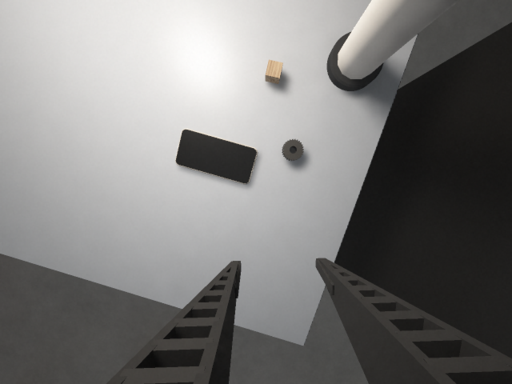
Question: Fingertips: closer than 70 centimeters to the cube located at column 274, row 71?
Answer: yes

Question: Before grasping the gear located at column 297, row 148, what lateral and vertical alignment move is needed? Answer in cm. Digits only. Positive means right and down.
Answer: 6.6, -6.6

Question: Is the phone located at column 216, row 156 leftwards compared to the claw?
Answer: yes

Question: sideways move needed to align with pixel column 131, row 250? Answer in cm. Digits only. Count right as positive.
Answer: -27.0

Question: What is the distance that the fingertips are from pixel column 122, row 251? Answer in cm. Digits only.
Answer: 44.5

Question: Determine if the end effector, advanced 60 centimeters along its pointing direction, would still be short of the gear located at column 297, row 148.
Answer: no

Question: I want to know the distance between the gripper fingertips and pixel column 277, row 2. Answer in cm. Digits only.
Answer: 44.4

